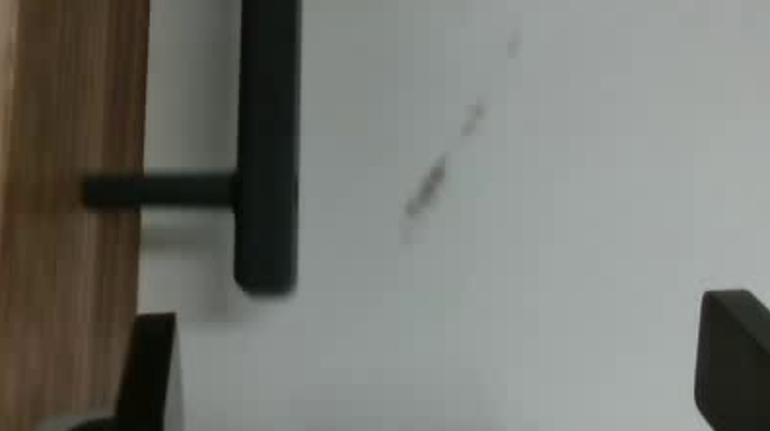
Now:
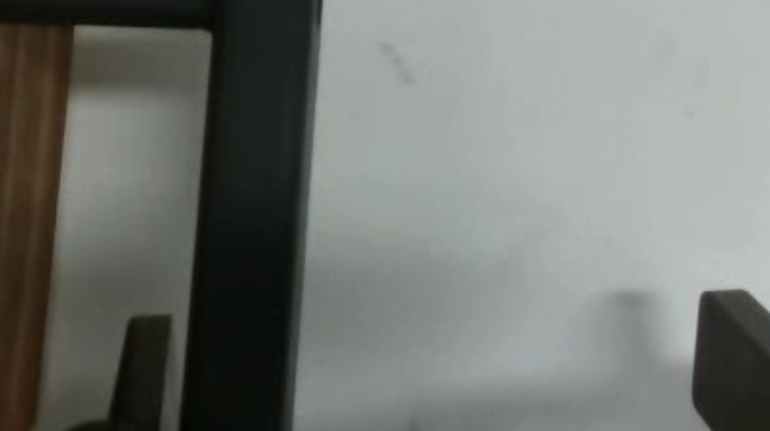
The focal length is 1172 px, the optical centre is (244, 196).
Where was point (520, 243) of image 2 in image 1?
out of view
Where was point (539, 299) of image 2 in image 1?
out of view
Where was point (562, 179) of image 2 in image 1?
out of view
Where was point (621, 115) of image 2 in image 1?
out of view
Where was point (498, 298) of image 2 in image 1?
out of view
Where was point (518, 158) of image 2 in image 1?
out of view
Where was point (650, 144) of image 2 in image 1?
out of view
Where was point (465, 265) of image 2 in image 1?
out of view
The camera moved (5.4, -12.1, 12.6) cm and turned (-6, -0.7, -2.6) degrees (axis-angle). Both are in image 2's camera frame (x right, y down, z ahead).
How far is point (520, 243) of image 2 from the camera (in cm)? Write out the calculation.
Match in image 1: out of view, so can't triangulate
Estimated depth: about 21.7 cm
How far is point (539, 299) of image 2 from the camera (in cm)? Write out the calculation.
Match in image 1: out of view, so can't triangulate
Estimated depth: about 21.5 cm
